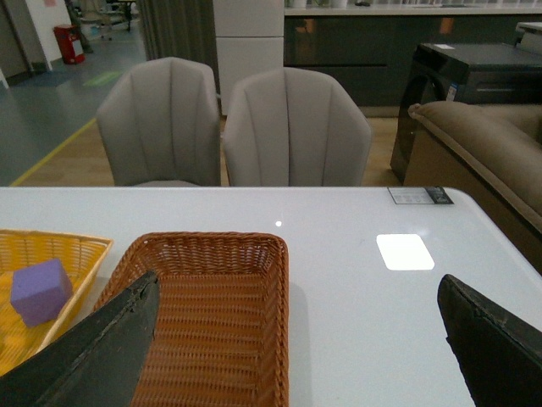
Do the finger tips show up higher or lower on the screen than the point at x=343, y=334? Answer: The finger tips are higher in the image.
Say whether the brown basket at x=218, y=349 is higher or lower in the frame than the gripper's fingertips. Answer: The brown basket at x=218, y=349 is lower in the frame.
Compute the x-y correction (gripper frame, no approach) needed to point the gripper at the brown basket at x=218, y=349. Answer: To line the gripper up with the brown basket at x=218, y=349 in its own frame, it should move 3.0 in left and 12.3 in down.
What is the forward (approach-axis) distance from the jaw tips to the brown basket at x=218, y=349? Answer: Looks like 8.4 in.
